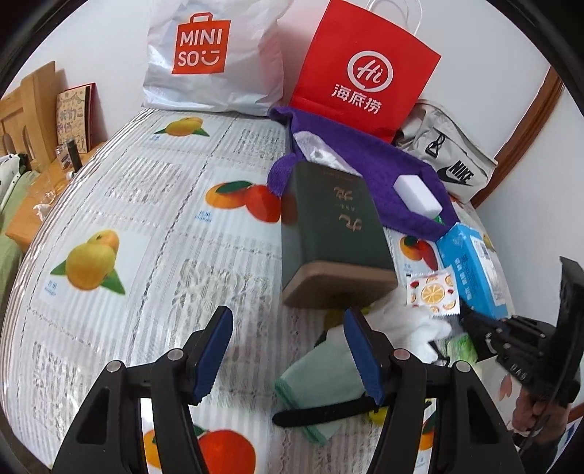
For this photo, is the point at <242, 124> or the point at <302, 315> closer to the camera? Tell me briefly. the point at <302, 315>
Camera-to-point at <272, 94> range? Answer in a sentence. That's 318 mm.
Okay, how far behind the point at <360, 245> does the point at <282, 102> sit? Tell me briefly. Around 208 mm, I think.
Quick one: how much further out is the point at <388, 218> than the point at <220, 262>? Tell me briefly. Close to 78 mm.
